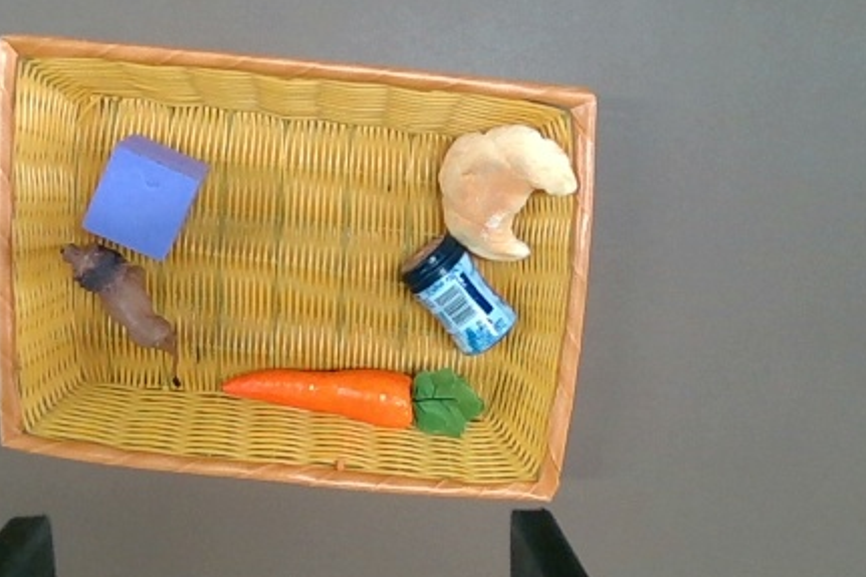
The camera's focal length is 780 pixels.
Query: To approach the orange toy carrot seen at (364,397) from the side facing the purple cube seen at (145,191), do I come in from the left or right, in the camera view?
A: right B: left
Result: B
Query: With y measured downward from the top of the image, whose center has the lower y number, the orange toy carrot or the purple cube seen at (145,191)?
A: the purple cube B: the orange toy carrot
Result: A
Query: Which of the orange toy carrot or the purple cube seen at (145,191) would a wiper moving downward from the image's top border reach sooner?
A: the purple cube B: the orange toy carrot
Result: A
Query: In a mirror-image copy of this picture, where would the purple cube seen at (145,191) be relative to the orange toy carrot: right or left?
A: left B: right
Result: B
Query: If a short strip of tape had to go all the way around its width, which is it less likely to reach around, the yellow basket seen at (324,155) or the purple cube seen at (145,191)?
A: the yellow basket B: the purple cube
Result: A
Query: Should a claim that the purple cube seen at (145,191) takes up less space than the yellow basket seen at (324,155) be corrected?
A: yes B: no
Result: B
